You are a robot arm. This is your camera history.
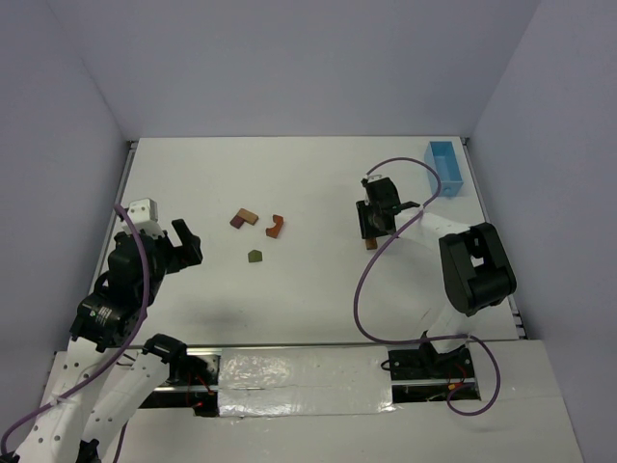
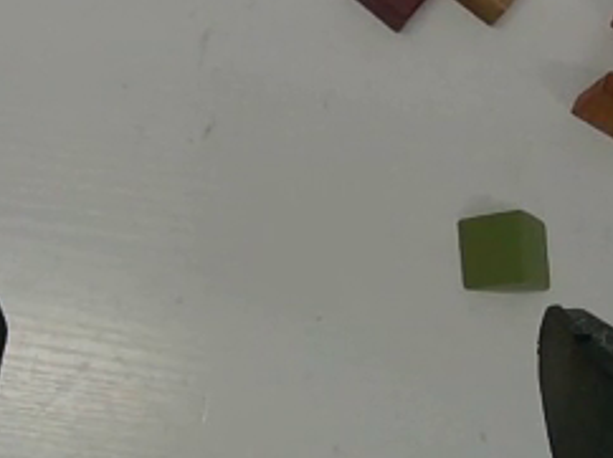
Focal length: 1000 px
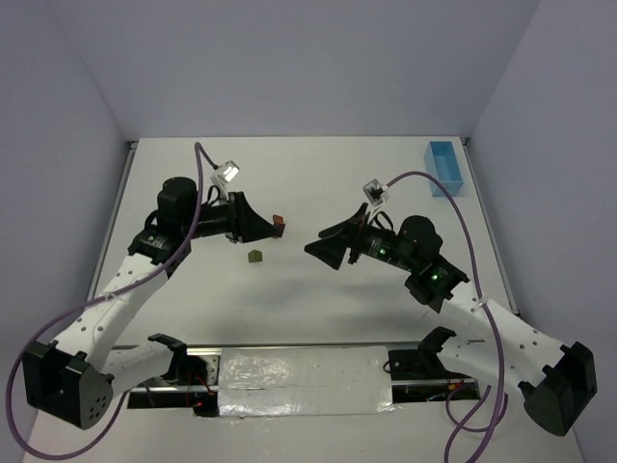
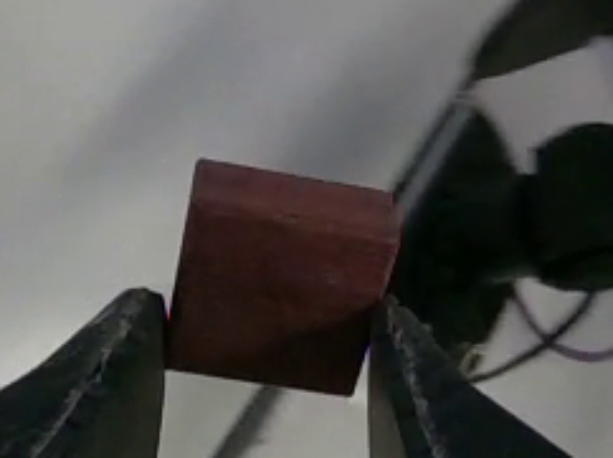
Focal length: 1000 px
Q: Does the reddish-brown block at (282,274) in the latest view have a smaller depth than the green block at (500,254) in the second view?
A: Yep
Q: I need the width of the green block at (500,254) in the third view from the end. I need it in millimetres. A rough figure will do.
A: Around 35 mm
